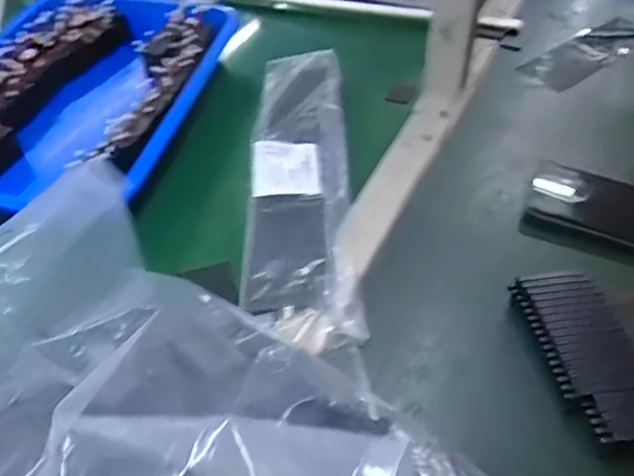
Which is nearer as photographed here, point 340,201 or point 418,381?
point 418,381

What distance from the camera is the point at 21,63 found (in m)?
0.595

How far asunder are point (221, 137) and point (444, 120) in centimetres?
25.9

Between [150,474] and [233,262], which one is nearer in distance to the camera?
[150,474]

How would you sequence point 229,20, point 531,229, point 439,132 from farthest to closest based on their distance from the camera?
point 229,20 → point 439,132 → point 531,229

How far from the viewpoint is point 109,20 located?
2.181 feet

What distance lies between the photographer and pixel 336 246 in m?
0.466

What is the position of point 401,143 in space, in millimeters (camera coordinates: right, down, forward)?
(86, -95, 566)

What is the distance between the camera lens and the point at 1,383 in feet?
0.820

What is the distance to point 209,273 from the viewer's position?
49.2 cm

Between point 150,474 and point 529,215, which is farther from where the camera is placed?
point 529,215

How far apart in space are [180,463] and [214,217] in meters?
0.373

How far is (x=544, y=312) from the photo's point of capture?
1.302 ft

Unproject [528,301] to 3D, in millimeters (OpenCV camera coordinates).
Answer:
(153, 46, 406)

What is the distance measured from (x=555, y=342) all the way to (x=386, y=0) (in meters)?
0.570

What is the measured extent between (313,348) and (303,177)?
0.575 feet

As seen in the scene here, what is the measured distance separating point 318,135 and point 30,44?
0.341 m

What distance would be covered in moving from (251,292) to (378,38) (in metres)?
0.430

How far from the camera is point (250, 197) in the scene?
1.668ft

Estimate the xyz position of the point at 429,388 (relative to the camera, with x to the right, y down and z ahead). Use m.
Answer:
(0.079, 0.105, 0.394)

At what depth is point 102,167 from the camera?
0.439 metres

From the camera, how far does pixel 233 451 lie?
0.588 feet

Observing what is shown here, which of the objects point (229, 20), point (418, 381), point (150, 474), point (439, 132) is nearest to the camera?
point (150, 474)
